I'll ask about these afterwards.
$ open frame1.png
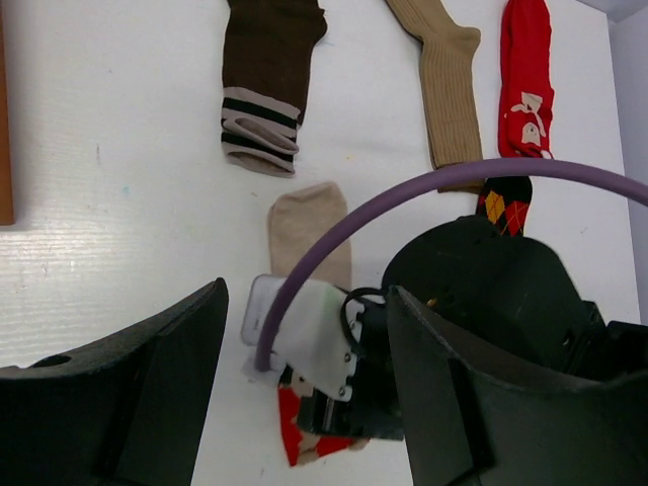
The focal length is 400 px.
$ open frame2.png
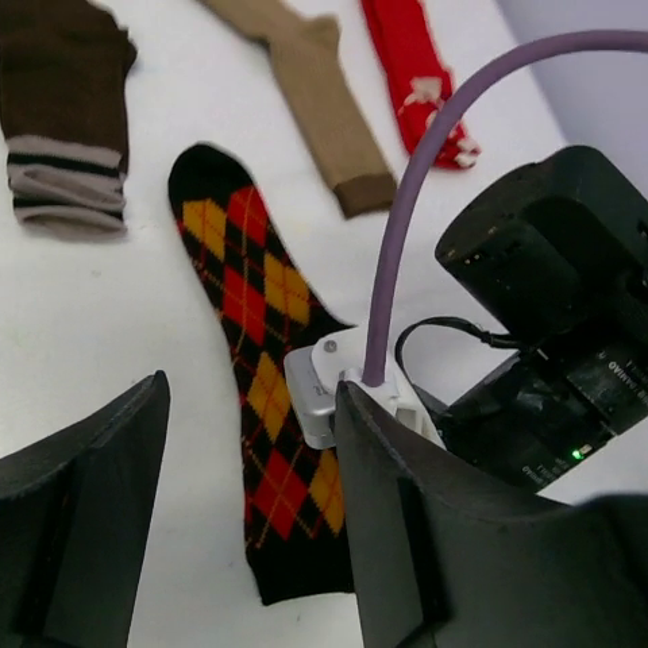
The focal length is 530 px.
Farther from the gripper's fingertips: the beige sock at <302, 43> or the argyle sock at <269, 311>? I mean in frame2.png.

the beige sock

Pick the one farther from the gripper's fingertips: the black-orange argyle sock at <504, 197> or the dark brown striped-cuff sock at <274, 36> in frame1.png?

the black-orange argyle sock

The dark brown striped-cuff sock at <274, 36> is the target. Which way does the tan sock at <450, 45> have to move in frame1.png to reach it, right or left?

left

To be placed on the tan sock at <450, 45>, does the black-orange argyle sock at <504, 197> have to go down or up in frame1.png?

up

